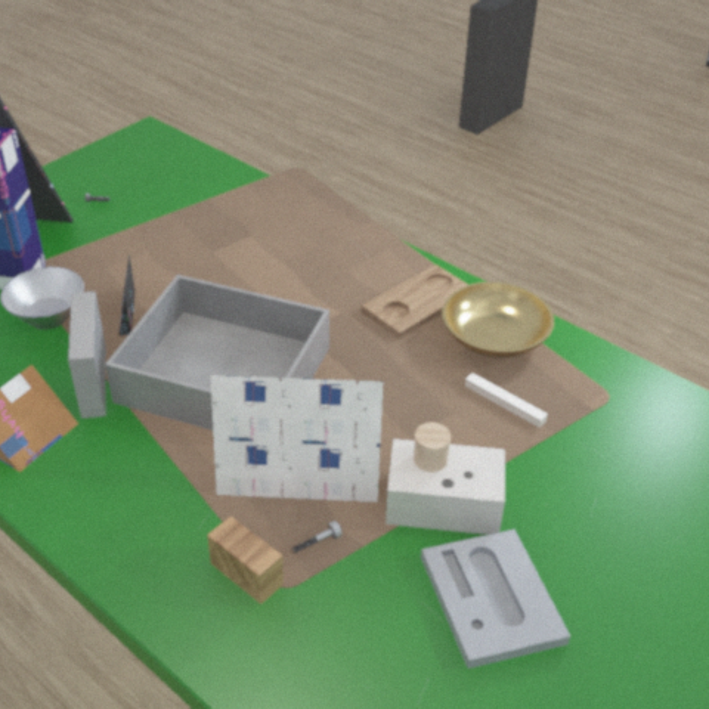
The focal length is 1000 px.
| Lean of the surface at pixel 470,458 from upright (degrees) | 90 |
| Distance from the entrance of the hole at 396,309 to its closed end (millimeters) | 7 |
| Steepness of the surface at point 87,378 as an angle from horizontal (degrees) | 90 |
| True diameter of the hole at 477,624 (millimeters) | 9 |
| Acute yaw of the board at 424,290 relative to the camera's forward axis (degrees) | 47 |
